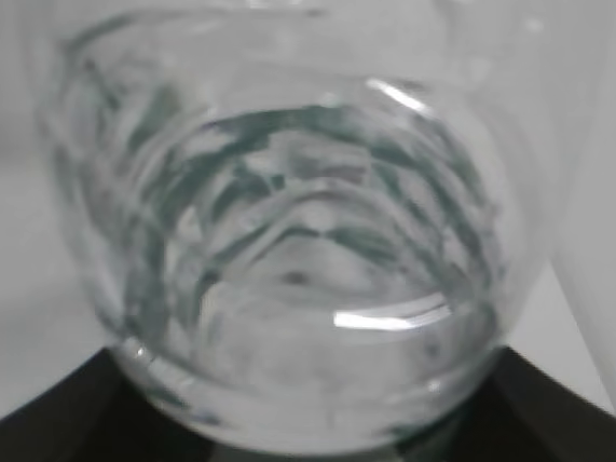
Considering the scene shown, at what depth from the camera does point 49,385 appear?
0.186 meters

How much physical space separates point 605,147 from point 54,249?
374 mm

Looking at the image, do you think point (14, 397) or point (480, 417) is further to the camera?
point (14, 397)

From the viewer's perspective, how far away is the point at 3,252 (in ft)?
0.622

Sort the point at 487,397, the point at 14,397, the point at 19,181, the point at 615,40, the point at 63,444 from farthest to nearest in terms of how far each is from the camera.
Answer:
1. the point at 615,40
2. the point at 19,181
3. the point at 14,397
4. the point at 487,397
5. the point at 63,444

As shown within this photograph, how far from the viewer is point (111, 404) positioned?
7.8 cm

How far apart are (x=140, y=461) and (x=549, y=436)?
6.5 centimetres

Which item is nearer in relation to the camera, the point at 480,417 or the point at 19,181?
the point at 480,417

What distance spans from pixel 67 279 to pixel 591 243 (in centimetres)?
37.9

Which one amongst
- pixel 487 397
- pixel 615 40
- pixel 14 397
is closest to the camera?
pixel 487 397

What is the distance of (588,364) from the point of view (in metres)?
0.421

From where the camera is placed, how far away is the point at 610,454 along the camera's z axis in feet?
0.215

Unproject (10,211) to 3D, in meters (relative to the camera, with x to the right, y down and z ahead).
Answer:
(-0.109, -0.007, 0.195)

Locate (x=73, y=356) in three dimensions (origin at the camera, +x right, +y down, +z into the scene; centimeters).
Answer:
(-8.4, 4.5, 19.3)

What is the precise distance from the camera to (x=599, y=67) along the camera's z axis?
379mm

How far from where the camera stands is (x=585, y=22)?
372mm

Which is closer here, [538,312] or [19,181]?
[19,181]

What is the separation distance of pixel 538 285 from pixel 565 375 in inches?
2.62

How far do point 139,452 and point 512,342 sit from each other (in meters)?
0.324

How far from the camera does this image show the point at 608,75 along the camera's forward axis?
0.378 m

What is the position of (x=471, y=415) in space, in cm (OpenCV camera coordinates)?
(2.9, 3.2, 9.5)

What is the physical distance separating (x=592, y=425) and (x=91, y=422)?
2.66 inches

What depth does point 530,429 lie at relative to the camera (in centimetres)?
7.3
